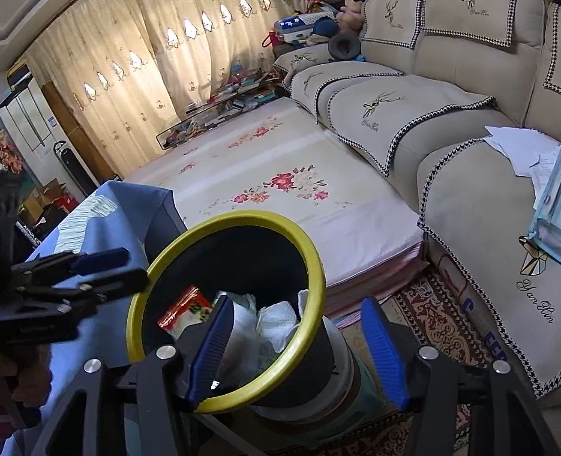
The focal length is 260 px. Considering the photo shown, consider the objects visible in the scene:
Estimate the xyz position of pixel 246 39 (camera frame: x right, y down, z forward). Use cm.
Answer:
(-37.1, -187.5, 211.7)

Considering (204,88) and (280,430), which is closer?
(280,430)

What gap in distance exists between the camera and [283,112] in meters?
1.863

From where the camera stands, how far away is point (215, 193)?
4.381 feet

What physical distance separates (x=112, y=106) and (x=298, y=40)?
197.7cm

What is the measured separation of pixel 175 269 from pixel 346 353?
0.300 metres

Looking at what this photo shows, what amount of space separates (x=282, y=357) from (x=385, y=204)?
80.3cm

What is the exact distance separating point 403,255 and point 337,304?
258 millimetres

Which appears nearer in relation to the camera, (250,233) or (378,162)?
(250,233)

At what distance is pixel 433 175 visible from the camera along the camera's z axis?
57.6 cm

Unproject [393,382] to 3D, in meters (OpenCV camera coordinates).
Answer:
(0.036, 0.050, 0.068)

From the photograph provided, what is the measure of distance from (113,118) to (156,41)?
3.016ft

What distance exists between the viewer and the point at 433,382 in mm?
56

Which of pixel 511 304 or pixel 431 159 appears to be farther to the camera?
pixel 431 159

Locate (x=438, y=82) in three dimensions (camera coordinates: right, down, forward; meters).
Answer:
(0.679, -0.648, 0.871)

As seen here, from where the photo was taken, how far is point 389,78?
1.012m

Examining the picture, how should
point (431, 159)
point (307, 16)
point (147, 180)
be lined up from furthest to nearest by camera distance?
point (147, 180)
point (307, 16)
point (431, 159)

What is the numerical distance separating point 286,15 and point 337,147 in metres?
1.897

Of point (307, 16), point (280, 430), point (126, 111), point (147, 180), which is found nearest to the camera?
point (280, 430)

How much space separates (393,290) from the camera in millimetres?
826

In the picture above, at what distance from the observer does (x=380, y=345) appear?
8.7 cm

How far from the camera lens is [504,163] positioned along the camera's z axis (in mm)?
441

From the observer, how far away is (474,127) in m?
0.605
